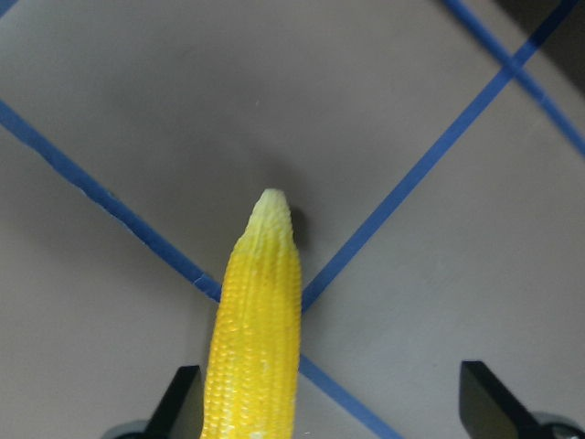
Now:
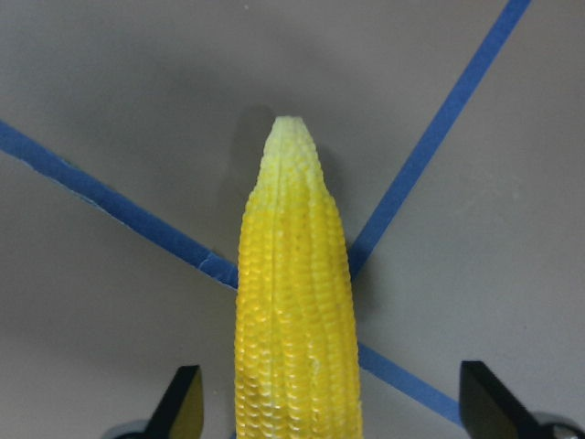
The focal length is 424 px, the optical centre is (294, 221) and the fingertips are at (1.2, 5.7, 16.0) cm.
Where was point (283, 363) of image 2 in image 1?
[242, 361]
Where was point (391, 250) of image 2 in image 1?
[339, 290]
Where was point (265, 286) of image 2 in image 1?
[238, 307]
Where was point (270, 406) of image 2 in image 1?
[229, 390]
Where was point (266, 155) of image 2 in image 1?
[253, 215]
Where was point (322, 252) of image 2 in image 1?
[281, 290]
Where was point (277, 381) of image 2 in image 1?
[236, 374]
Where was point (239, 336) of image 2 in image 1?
[215, 338]
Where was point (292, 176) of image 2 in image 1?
[269, 234]
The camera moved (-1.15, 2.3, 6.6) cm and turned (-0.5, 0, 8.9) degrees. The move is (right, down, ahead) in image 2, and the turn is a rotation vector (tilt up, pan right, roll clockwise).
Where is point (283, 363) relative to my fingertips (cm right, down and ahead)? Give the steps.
Match in image 1: (242, 361)
Lens distortion: small
Corrected for the turn = (242, 361) rotated by (0.5, 0, -8.9) degrees = (264, 363)
Shift in x = 264 − 283 = -19 px
Pixels from centre = 264 − 294 = -30 px
Depth = (focal length × move right − pixels from centre × move ahead) ÷ shift = (424 × (-1.15) − (-30) × 6.6) ÷ (-19) = (-487.6 − (-198)) ÷ (-19) = -289.6 ÷ (-19) = 15.2 cm
Right of the camera = (x − centre x) × depth ÷ focal length = (283 − 294) × 15.2 ÷ 424 = -0.4 cm
Down from the camera = (y − centre y) × depth ÷ focal length = (363 − 221) × 15.2 ÷ 424 = 5.1 cm
Offset = (right, down, depth) − fingertips = (-0.4, 5.1, 15.2) − (1.2, 5.7, 16.0) = (-1.6, -0.6, -0.8) cm
Is that point where the fingertips would close? yes
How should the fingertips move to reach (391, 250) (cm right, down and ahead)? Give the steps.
Match in image 1: (339, 290)
Lens distortion: small
Corrected for the turn = (339, 290) rotated by (0.5, 0, -8.9) degrees = (349, 278)
Shift in x = 349 − 391 = -42 px
Pixels from centre = 349 − 294 = 55 px
Depth = (focal length × move right − pixels from centre × move ahead) ÷ shift = (424 × (-1.15) − 55 × 6.6) ÷ (-42) = (-487.6 − 363) ÷ (-42) = -850.6 ÷ (-42) = 20.3 cm
Right of the camera = (x − centre x) × depth ÷ focal length = (391 − 294) × 20.3 ÷ 424 = 4.6 cm
Down from the camera = (y − centre y) × depth ÷ focal length = (250 − 221) × 20.3 ÷ 424 = 1.4 cm
Offset = (right, down, depth) − fingertips = (4.6, 1.4, 20.3) − (1.2, 5.7, 16.0) = (3.4, -4.3, 4.3) cm
Is that point where the fingertips would close? no
